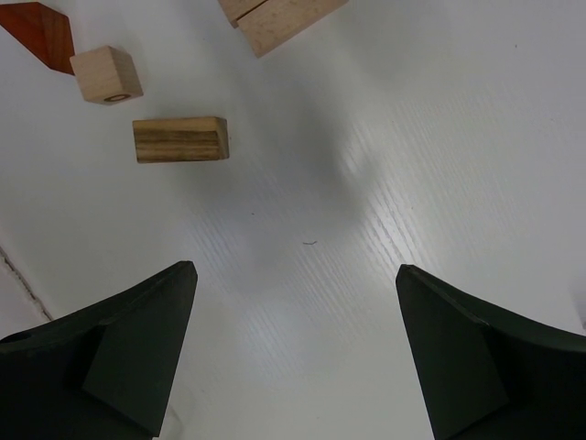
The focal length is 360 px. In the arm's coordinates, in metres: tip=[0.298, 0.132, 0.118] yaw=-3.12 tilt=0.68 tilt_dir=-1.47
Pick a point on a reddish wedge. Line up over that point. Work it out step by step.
Reddish wedge: pixel (41, 32)
Going straight down, the gripper lands at: (305, 221)
Gap right in the image ~ -0.176 m
Gap up in the image ~ 0.132 m
Image right, in the arm's axes = (cos(yaw), sin(yaw)) = (cos(-3.12), sin(-3.12)) = (-1.000, -0.022)
Image up, in the arm's axes = (-sin(yaw), cos(yaw)) = (0.022, -1.000)
Move = gap right * image right + gap up * image up = -0.176 * (-1.000, -0.022) + 0.132 * (0.022, -1.000) = (0.179, -0.128) m
Goal = tip + move = (0.298, 0.132) + (0.179, -0.128) = (0.477, 0.004) m
Distance to move = sqrt(0.179**2 + (-0.128)**2) = 0.220 m
Lined up before moving (within 0.02 m)? 0.220 >= 0.02, so no
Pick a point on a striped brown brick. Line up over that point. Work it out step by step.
Striped brown brick: pixel (179, 140)
Going straight down, the gripper lands at: (305, 221)
Gap right in the image ~ -0.086 m
Gap up in the image ~ 0.060 m
Image right, in the arm's axes = (cos(yaw), sin(yaw)) = (cos(-3.12), sin(-3.12)) = (-1.000, -0.022)
Image up, in the arm's axes = (-sin(yaw), cos(yaw)) = (0.022, -1.000)
Move = gap right * image right + gap up * image up = -0.086 * (-1.000, -0.022) + 0.060 * (0.022, -1.000) = (0.087, -0.058) m
Goal = tip + move = (0.298, 0.132) + (0.087, -0.058) = (0.385, 0.074) m
Distance to move = sqrt(0.087**2 + (-0.058)**2) = 0.105 m
Lined up before moving (within 0.02 m)? 0.105 >= 0.02, so no
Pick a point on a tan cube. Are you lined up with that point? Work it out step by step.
Tan cube: pixel (107, 74)
Going straight down, the gripper lands at: (305, 221)
Gap right in the image ~ -0.134 m
Gap up in the image ~ 0.104 m
Image right, in the arm's axes = (cos(yaw), sin(yaw)) = (cos(-3.12), sin(-3.12)) = (-1.000, -0.022)
Image up, in the arm's axes = (-sin(yaw), cos(yaw)) = (0.022, -1.000)
Move = gap right * image right + gap up * image up = -0.134 * (-1.000, -0.022) + 0.104 * (0.022, -1.000) = (0.136, -0.101) m
Goal = tip + move = (0.298, 0.132) + (0.136, -0.101) = (0.434, 0.031) m
Distance to move = sqrt(0.136**2 + (-0.101)**2) = 0.169 m
Lined up (within 0.02 m)? 0.169 >= 0.02, so no
